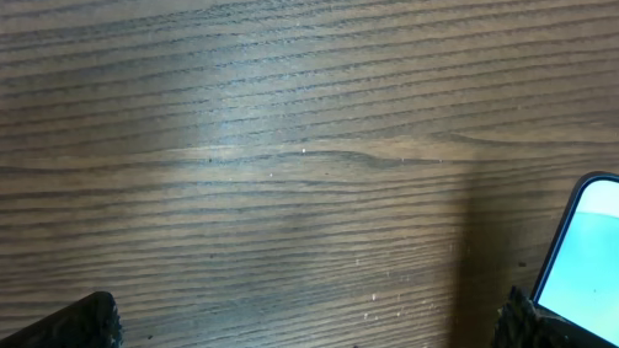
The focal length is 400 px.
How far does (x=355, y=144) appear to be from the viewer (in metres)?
0.200

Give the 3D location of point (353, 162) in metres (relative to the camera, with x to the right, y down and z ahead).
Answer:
(0.022, -0.006, 0.201)

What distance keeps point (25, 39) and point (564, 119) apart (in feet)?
0.929

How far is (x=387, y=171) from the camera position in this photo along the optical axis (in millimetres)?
208

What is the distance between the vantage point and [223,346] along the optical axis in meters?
0.189

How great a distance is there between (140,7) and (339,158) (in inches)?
4.26

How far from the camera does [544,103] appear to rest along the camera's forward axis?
23.9 cm

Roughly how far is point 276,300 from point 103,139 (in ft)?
0.349

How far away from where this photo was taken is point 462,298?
23.3 cm

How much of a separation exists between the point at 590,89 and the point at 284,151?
0.672 feet

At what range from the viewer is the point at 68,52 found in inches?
6.14

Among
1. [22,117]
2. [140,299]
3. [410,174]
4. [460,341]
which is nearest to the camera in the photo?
[22,117]

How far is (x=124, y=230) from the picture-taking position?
0.556 feet

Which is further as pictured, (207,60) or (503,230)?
(503,230)

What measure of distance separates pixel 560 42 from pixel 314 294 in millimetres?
208

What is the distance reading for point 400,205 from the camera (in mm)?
213

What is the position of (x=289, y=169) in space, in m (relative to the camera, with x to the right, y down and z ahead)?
(-0.009, -0.002, 0.190)

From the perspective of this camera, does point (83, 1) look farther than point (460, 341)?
No

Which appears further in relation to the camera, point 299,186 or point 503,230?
point 503,230

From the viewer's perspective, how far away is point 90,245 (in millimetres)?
166

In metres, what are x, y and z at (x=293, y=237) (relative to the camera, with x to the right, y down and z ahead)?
(-0.008, 0.031, 0.195)

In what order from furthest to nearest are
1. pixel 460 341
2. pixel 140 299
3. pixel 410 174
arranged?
pixel 460 341 → pixel 410 174 → pixel 140 299

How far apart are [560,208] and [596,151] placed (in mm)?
46
